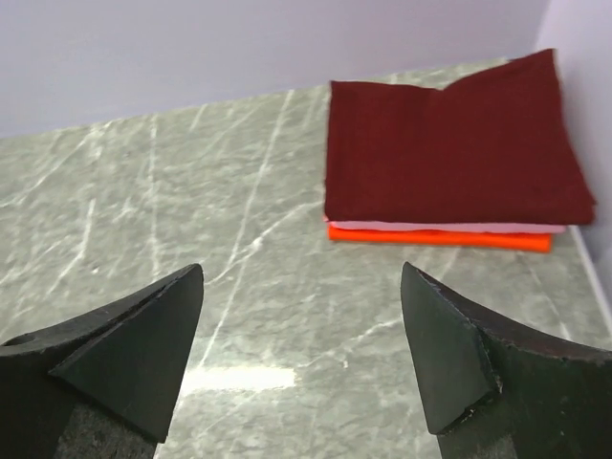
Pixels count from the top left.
the spot at pixel (184,38) camera range (cm): 53.2
distance from the spot at pixel (163,347) to the spot at pixel (455,414) (cm): 8.3
measured distance the spot at pixel (250,78) to the spot at pixel (586,221) (cm): 49.1
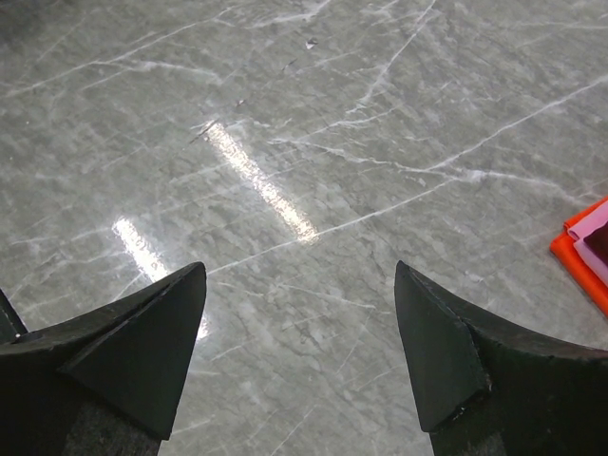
the spot at pixel (543,23) camera range (cm): 41.6
distance from the spot at pixel (328,72) to the spot at pixel (521,233) (cm): 26.2
measured distance the spot at pixel (543,23) to the spot at pixel (120,48) (cm): 48.8
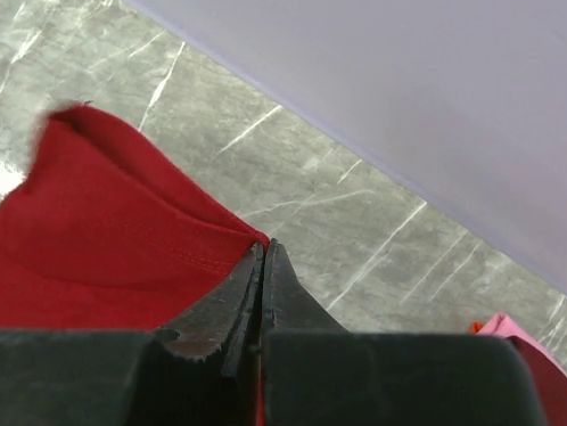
the spot at pixel (40,106) camera range (cm): 32.1
distance from the spot at pixel (419,132) to the spot at pixel (517,111) (cm): 7.5
measured distance the spot at pixel (40,106) to the spot at pixel (314,78) (cm): 20.1
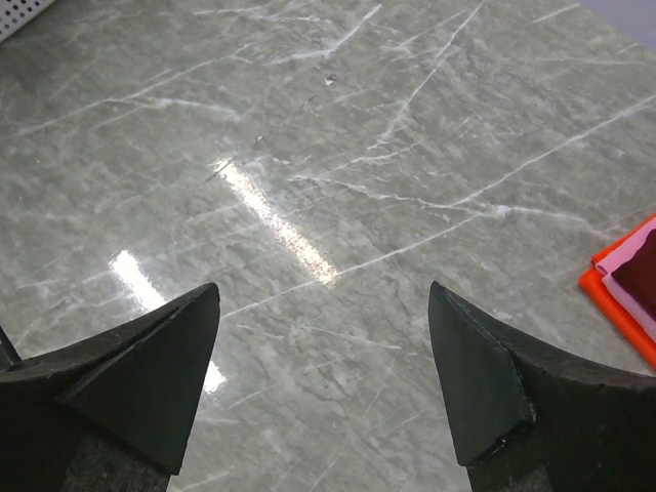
the spot at pixel (606,196) camera range (cm): 39.8
distance from the spot at pixel (327,191) to the spot at pixel (410,388) (cm): 20.4
measured distance the spot at pixel (526,119) to the spot at pixel (172,466) (cm): 44.9
